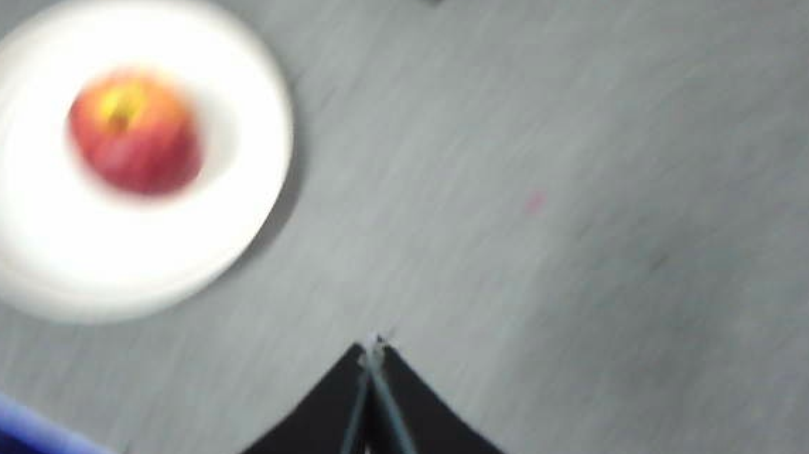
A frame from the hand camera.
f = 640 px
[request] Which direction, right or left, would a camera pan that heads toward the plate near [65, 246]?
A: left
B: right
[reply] A
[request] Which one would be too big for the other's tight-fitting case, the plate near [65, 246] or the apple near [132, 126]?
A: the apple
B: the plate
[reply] B
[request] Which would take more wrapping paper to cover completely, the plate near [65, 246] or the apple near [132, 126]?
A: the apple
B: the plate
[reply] B
